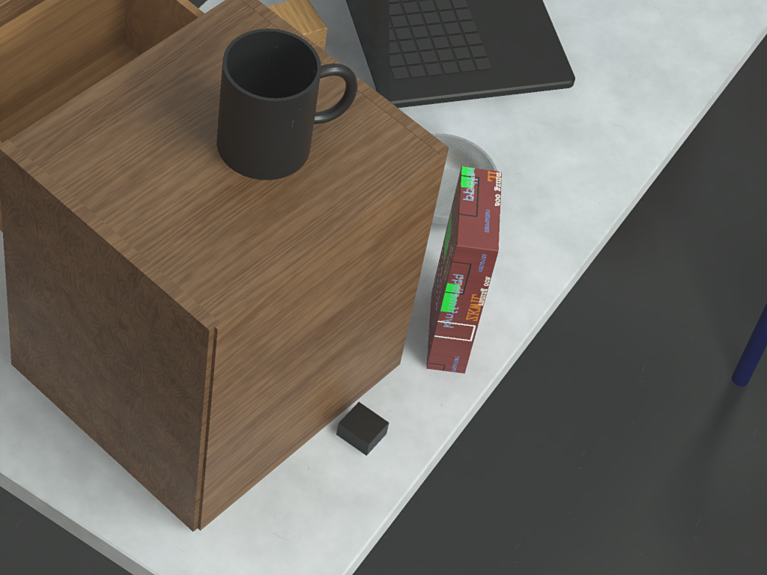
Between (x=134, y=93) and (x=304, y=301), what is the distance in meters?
0.230

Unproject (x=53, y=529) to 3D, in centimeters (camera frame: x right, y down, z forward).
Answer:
(-46.5, 34.2, 267.3)

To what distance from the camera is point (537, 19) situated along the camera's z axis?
7.015 feet

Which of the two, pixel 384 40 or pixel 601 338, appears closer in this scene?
pixel 384 40

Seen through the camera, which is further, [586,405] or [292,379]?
[586,405]

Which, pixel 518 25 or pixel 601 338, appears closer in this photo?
pixel 518 25

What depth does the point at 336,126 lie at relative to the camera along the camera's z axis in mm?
1600

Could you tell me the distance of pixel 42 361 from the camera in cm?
173.6

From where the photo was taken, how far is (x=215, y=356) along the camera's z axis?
149.0cm

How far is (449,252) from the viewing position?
5.748ft

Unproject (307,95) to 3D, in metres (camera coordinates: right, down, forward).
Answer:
(-0.060, -0.151, 1.493)

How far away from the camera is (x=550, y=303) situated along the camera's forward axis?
191.5cm

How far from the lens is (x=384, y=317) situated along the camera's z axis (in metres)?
1.730

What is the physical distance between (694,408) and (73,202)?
5.284ft

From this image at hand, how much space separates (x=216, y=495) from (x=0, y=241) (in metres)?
0.379

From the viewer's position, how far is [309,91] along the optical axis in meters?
1.492

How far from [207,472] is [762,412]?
1.501 meters
